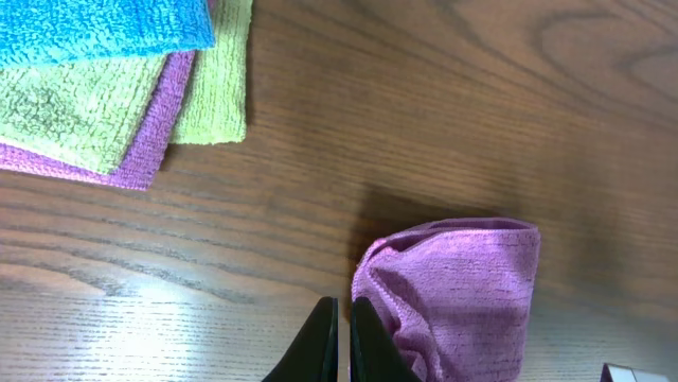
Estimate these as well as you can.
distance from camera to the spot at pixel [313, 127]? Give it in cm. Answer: 24.6 centimetres
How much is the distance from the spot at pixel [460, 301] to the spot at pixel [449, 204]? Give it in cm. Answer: 7.7 centimetres
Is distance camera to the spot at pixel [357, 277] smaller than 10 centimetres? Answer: nope
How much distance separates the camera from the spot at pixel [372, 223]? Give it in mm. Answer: 263 millimetres
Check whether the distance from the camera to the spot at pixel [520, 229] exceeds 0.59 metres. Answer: nope
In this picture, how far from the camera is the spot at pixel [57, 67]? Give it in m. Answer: 0.154 metres
